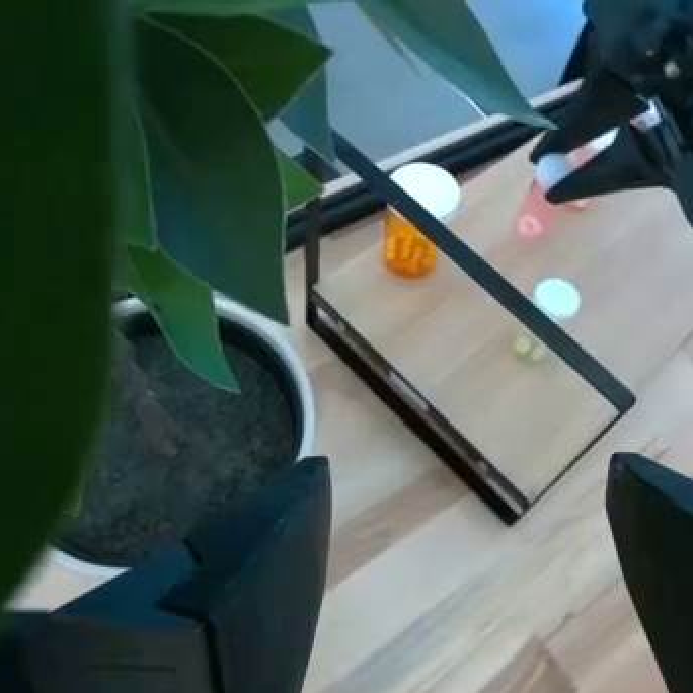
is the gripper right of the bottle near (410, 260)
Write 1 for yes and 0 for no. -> 1
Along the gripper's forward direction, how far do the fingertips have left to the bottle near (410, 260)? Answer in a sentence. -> To be level with the bottle near (410, 260), the gripper must still advance 13.7 inches.
